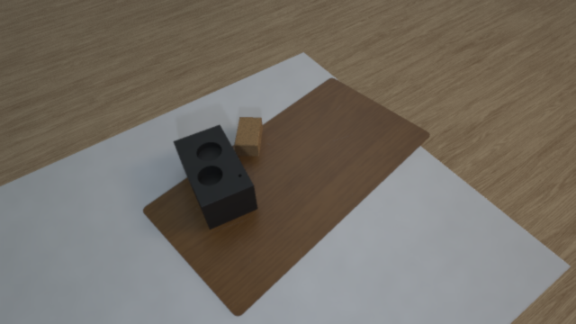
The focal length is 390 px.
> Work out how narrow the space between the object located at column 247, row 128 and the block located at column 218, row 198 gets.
1.0 centimetres
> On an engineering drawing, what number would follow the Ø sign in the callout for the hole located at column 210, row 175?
3.5 centimetres
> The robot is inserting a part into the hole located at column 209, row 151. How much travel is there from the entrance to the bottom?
1.1 centimetres
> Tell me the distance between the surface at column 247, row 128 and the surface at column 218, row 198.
16.2 centimetres
